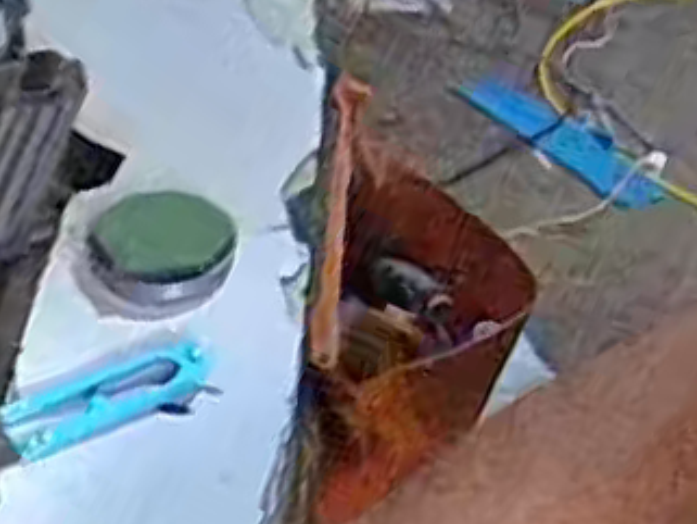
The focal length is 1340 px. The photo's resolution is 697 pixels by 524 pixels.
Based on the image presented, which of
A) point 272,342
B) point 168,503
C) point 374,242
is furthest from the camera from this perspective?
point 374,242

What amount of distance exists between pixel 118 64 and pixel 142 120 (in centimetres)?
3.5

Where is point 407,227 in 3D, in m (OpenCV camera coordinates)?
(0.027, -0.016, 0.609)

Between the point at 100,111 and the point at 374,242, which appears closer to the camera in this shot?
the point at 374,242

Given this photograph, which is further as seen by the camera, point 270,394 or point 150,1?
point 150,1

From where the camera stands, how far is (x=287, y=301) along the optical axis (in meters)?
0.500

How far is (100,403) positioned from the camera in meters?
0.451

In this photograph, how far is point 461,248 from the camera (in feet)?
1.999

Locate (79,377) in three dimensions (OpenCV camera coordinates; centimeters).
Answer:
(-9.2, 3.9, 46.0)

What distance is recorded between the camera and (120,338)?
47.7 cm

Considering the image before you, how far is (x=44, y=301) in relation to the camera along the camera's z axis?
48.8 cm

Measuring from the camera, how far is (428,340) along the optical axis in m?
0.606

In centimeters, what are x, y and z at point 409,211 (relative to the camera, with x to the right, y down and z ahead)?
(2.8, -2.3, 60.9)

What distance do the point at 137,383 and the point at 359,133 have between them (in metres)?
0.200

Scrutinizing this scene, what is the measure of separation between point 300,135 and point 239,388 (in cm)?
23.5

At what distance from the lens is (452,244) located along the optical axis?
0.610 meters

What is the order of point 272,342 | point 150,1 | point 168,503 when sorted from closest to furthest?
point 168,503 → point 272,342 → point 150,1

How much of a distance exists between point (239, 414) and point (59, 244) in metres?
0.108

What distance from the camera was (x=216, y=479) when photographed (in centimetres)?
43.5

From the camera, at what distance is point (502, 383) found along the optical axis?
0.619 meters

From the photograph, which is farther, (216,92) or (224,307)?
(216,92)

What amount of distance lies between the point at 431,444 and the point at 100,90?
1.000 ft

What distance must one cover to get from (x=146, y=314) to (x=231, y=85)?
22.3cm
